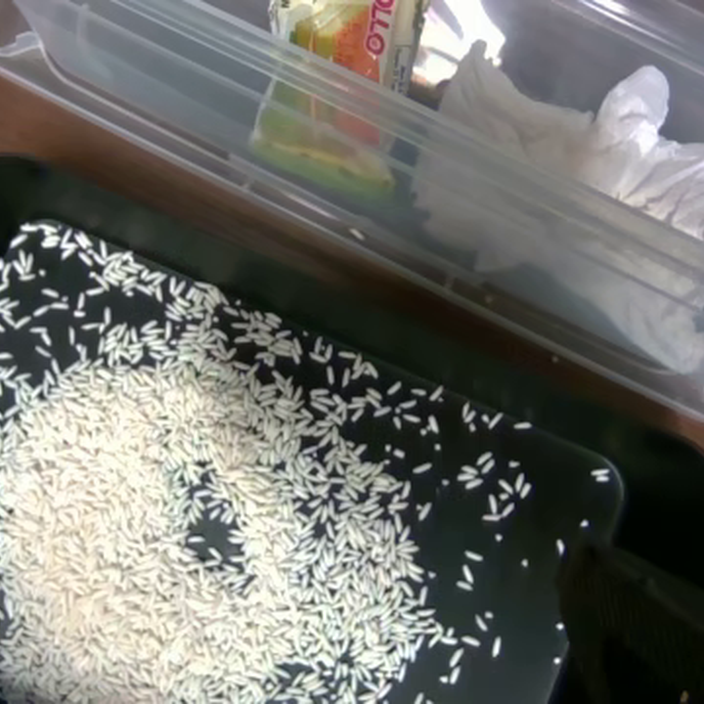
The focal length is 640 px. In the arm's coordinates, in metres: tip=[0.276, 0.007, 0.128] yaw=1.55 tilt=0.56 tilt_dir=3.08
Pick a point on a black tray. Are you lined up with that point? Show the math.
Black tray: at (4, 192)
Spot straight below the gripper: (244, 486)
Error right in the image ≈ -0.085 m
Error up in the image ≈ 0.101 m
Image right, in the arm's axes = (cos(yaw), sin(yaw)) = (cos(1.55), sin(1.55)) = (0.021, 1.000)
Image up, in the arm's axes = (-sin(yaw), cos(yaw)) = (-1.000, 0.021)
Move = error right × image right + error up × image up = -0.085 × (0.021, 1.000) + 0.101 × (-1.000, 0.021) = (-0.103, -0.083) m
New position = tip + move = (0.276, 0.007) + (-0.103, -0.083) = (0.173, -0.076) m
Length of the move = √((-0.103)² + (-0.083)²) = 0.132 m
Lined up (within 0.02 m)? 0.132 ≥ 0.02, so no
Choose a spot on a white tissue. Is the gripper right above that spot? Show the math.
White tissue: at (673, 178)
Spot straight below the gripper: (244, 486)
Error right in the image ≈ 0.139 m
Error up in the image ≈ 0.105 m
Image right, in the arm's axes = (cos(yaw), sin(yaw)) = (cos(1.55), sin(1.55)) = (0.021, 1.000)
Image up, in the arm's axes = (-sin(yaw), cos(yaw)) = (-1.000, 0.021)
Move = error right × image right + error up × image up = 0.139 × (0.021, 1.000) + 0.105 × (-1.000, 0.021) = (-0.102, 0.141) m
New position = tip + move = (0.276, 0.007) + (-0.102, 0.141) = (0.174, 0.148) m
Length of the move = √((-0.102)² + 0.141²) = 0.174 m
Lined up (within 0.02 m)? 0.174 ≥ 0.02, so no
